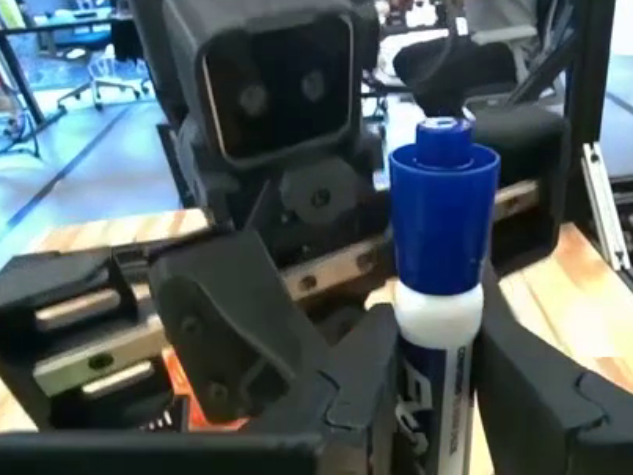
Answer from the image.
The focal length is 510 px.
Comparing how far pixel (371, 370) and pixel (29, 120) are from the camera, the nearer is pixel (371, 370).
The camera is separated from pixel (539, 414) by 64 mm.
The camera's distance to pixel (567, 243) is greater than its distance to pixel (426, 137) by 503 mm.
